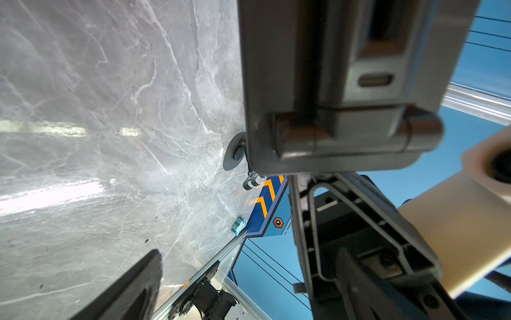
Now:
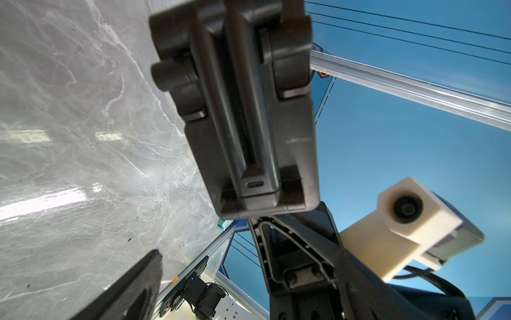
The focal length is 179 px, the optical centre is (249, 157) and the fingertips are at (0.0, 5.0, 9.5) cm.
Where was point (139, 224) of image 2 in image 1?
[157, 224]
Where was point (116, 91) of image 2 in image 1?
[147, 77]
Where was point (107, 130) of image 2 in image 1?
[135, 119]
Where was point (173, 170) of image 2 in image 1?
[196, 168]
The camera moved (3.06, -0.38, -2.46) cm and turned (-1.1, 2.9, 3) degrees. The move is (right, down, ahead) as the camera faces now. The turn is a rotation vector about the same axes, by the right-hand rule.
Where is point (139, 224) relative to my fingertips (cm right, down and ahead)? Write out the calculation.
Same point in image 1: (157, 224)
Lens distortion: small
Corrected for the turn = (157, 224) rotated by (1.1, -2.9, -3) degrees = (150, 227)
Parallax in x = 150 - 139 = 11 px
Pixels from centre = 150 - 249 = -99 px
Depth = (focal length * move right - pixels from centre * move ahead) / parallax = (179 * 3.06 - (-99) * (-2.46)) / 11 = (547.74 - 243.54) / 11 = 304.2 / 11 = 27.7 cm
Right of the camera ≈ -17.1 cm
Down from the camera ≈ 9.6 cm
From the fingertips = (right, down, depth) - fingertips = (-17.1, 9.6, 27.7) - (0.0, 5.0, 9.5) = (-17.1, 4.6, 18.2) cm
Would closing now pinch that exact spot? no
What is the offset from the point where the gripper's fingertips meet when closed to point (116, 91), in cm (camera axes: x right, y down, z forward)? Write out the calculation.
Same point in image 1: (147, 77)
Lens distortion: small
Corrected for the turn = (147, 77) rotated by (1.1, -2.9, -3) degrees = (129, 76)
Parallax in y = 76 - 91 = -15 px
Pixels from centre = 76 - 157 = -81 px
Depth = (focal length * move down - pixels from centre * move ahead) / parallax = (179 * (-0.38) - (-81) * (-2.46)) / (-15) = (-68.02 - 199.26) / (-15) = -267.28 / (-15) = 17.8 cm
Right of the camera ≈ -13.3 cm
Down from the camera ≈ -6.1 cm
From the fingertips = (right, down, depth) - fingertips = (-13.3, -6.1, 17.8) - (0.0, 5.0, 9.5) = (-13.3, -11.1, 8.3) cm
Would closing now pinch that exact spot? no
